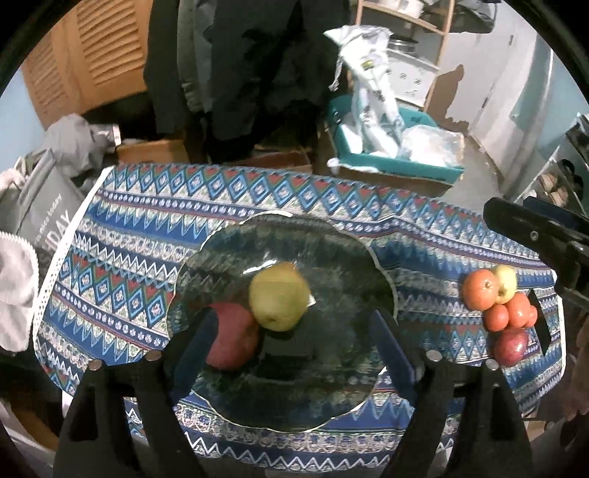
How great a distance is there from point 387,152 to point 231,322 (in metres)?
0.493

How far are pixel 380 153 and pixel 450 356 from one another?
45.5 cm

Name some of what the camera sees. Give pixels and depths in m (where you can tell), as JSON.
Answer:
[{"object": "yellow-green pear", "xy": [279, 296], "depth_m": 0.214}, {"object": "grey bag", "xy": [44, 217]}, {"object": "dark glass plate", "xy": [342, 257]}, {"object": "red apple", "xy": [232, 340], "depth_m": 0.194}, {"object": "blue patterned tablecloth", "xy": [147, 228], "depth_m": 0.302}]

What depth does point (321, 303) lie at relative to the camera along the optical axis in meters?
0.270

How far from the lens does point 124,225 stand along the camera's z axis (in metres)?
0.300

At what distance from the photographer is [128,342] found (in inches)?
8.72

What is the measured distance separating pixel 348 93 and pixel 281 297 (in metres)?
0.598

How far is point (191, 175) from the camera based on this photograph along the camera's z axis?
1.098 feet

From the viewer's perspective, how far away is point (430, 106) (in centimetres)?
119.1

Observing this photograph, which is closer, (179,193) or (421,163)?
(179,193)

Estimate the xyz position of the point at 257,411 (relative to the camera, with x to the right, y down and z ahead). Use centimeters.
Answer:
(-3.8, 17.6, 19.4)

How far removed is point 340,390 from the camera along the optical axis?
0.216 m

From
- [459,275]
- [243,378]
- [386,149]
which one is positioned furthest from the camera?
[386,149]

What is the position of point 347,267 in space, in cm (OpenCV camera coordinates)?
(6.5, 2.4, 26.6)

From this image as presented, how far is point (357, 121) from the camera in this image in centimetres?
46.3

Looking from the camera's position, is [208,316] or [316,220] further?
[316,220]

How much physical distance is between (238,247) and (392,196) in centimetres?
24.1

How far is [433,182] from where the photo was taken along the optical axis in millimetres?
484
